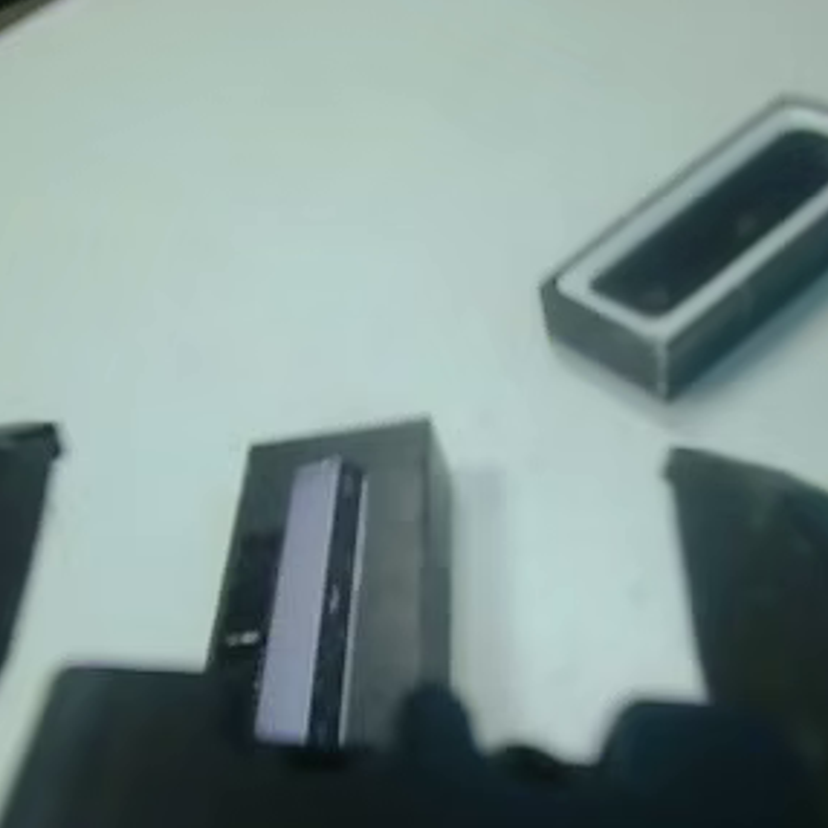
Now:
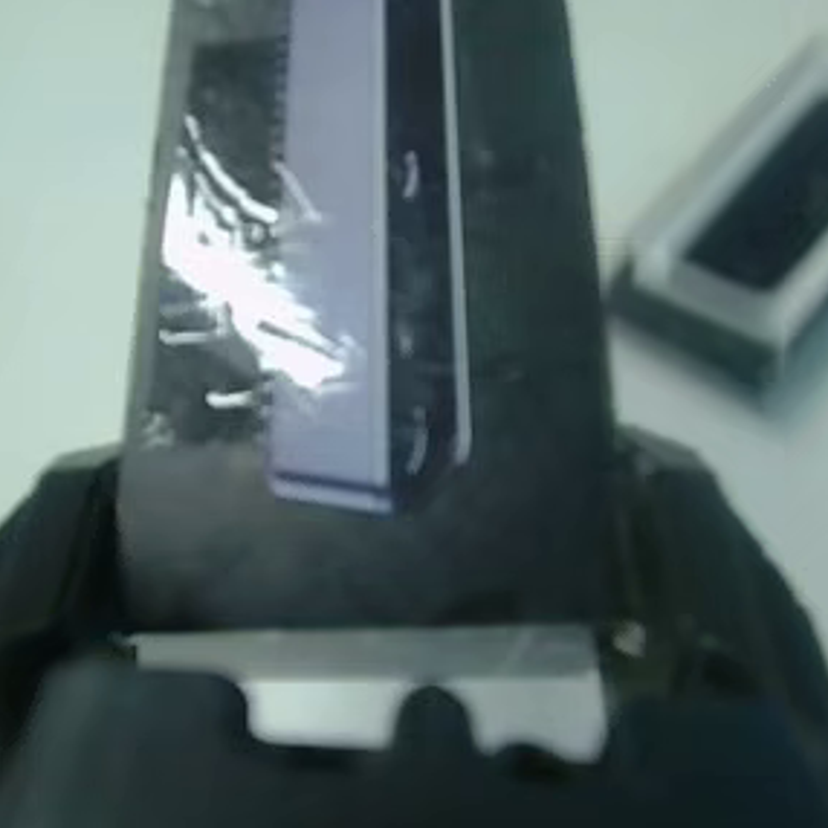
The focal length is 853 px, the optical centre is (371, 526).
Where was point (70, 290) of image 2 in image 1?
[166, 323]
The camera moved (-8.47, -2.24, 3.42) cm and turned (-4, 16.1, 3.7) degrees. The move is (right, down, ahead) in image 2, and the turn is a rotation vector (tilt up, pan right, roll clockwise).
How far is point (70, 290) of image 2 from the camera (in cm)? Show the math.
Match in image 1: (166, 323)
Lens distortion: small
With the camera's turn undone = (166, 323) rotated by (4, -16.1, -3.7) degrees = (-139, 254)
Parallax in x = -139 − 70 = -209 px
Pixels from centre = -139 − 371 = -510 px
Depth = (focal length × move right − pixels from centre × move ahead) ÷ parallax = (853 × (-8.47) − (-510) × 3.42) ÷ (-209) = (-7224.91 − (-1744.2)) ÷ (-209) = -5480.71 ÷ (-209) = 26.2 cm
